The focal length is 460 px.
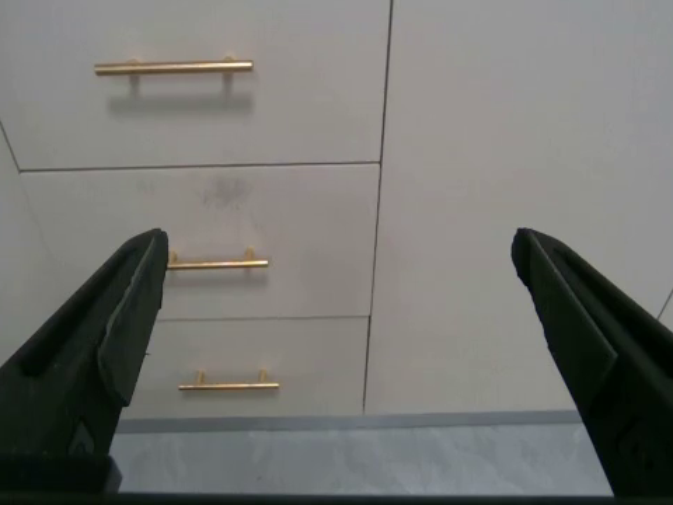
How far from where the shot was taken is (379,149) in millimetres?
495

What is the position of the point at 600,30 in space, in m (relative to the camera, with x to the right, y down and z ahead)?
(0.245, -0.207, 0.438)

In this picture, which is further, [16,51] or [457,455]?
[457,455]

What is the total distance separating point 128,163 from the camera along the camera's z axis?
0.481m

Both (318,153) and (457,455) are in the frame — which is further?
(457,455)

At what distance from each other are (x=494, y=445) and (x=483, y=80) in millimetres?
573

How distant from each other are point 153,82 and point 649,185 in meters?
0.551

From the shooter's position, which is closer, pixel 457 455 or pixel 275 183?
pixel 275 183

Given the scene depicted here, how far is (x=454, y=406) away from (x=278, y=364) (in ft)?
1.077

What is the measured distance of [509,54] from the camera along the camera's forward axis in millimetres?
447

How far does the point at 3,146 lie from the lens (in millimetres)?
461

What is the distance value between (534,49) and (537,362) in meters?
0.479

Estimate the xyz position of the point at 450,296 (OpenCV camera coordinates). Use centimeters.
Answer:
(15.3, 6.0, 63.2)

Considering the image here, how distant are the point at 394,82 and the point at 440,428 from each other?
1.874ft

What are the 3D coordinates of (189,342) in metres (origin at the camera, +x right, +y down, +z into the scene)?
(-0.212, 0.131, 0.651)

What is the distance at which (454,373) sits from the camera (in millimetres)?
740

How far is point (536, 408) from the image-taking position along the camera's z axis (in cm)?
80.9

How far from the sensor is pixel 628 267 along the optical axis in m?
0.612

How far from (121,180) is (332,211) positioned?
0.785 ft

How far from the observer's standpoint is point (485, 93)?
1.534 feet

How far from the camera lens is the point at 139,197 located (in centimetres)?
50.6
